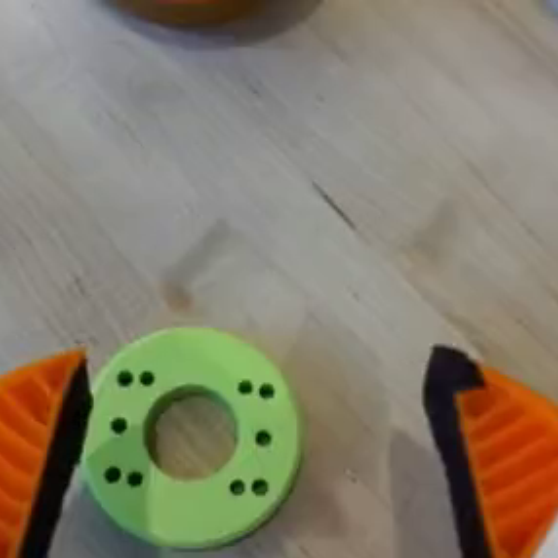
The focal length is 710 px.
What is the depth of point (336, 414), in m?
0.307
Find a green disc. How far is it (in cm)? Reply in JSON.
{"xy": [188, 361], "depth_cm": 29.1}
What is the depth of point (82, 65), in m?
0.348
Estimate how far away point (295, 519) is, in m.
0.294
